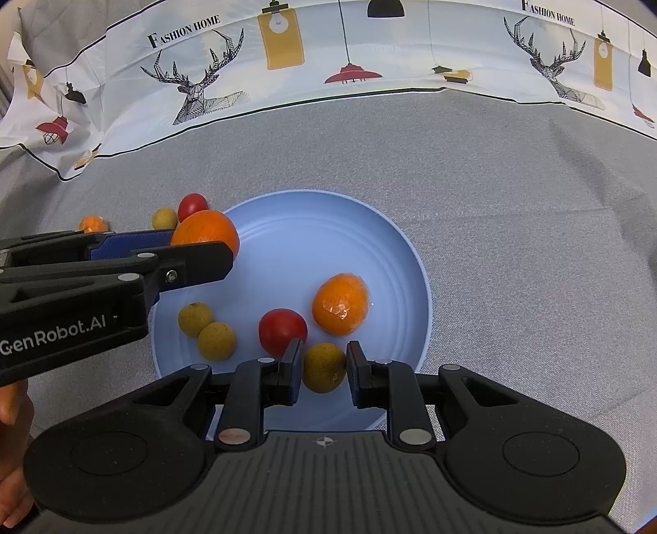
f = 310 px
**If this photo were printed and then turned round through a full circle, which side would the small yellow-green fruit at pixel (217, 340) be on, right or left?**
Left

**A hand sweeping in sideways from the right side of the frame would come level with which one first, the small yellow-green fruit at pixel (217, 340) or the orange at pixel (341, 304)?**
The orange

